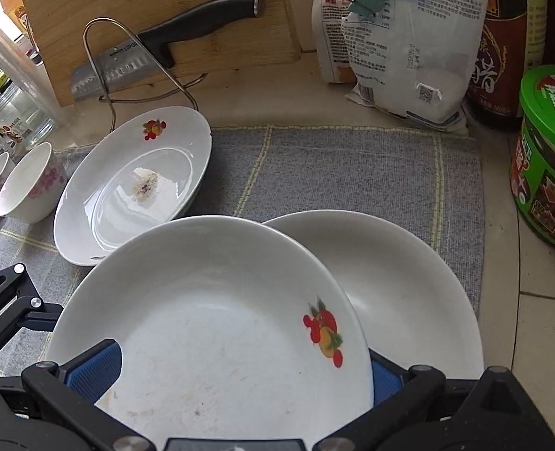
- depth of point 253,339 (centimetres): 14.8
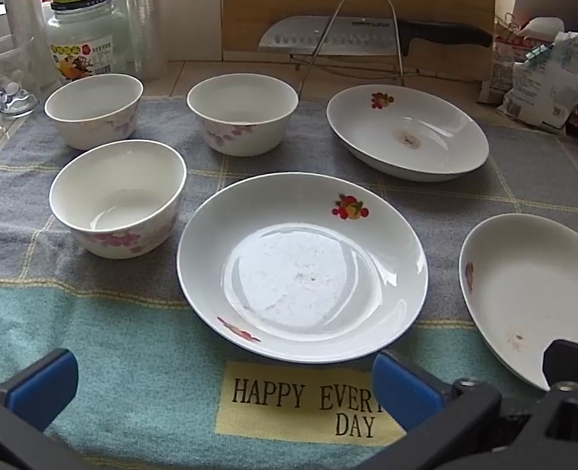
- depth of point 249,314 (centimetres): 30.7
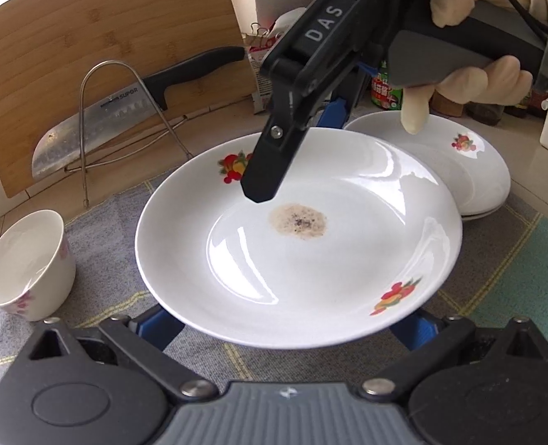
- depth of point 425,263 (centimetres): 12.9
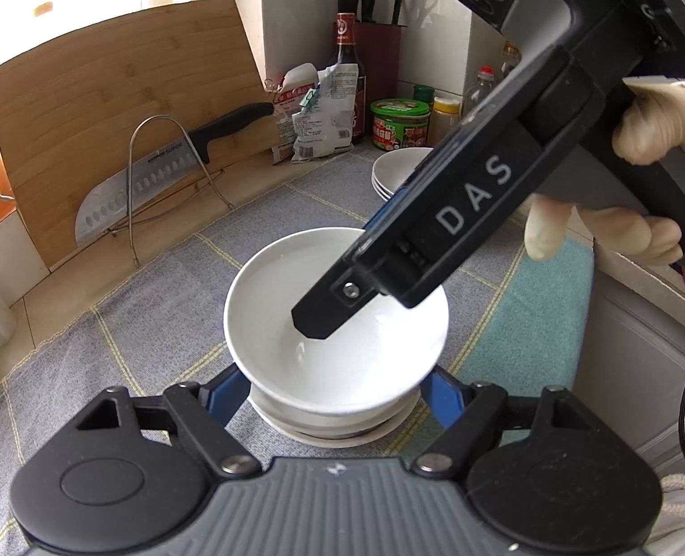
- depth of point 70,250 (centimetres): 26.5
